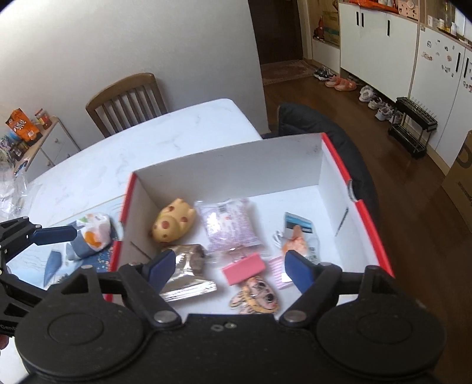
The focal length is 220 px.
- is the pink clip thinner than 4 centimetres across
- Yes.
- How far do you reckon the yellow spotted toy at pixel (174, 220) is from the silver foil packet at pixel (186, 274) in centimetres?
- 8.5 centimetres.
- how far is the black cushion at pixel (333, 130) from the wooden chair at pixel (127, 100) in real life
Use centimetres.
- 118.6 centimetres.
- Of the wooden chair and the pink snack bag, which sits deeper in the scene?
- The wooden chair.
